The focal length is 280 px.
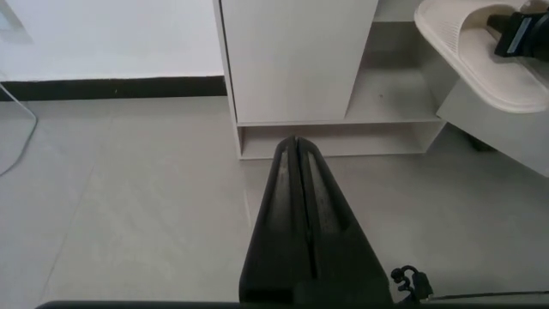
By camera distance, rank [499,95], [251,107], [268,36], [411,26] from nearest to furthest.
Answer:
[499,95]
[268,36]
[251,107]
[411,26]

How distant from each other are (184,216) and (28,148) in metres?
0.539

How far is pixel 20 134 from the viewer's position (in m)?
0.854

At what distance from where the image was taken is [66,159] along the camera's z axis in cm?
80.5

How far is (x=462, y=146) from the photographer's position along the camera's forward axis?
2.816 ft

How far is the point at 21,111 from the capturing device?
35.59 inches

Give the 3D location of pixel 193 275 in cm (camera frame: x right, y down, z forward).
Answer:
(-17.3, 26.1, 63.0)

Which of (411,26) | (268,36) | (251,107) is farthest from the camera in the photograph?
(411,26)

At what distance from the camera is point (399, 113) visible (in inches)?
28.07

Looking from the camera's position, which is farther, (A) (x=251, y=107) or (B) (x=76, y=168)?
(B) (x=76, y=168)

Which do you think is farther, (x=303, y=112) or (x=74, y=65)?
(x=74, y=65)

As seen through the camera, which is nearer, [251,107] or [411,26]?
[251,107]

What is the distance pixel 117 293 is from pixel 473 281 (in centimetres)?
79.6

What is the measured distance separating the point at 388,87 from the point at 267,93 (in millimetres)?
365

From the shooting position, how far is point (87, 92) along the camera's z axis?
0.913 meters

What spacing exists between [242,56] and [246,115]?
0.156 metres

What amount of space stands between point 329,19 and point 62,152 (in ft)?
2.680

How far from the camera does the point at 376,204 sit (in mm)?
740

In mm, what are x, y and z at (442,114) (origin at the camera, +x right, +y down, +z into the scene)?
(427, -111, 689)

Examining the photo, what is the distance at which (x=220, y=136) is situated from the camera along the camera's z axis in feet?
2.817

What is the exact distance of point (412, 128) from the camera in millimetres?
851

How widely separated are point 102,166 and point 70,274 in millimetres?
291

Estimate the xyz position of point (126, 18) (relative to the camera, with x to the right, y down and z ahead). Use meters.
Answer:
(-0.386, -0.378, 0.750)
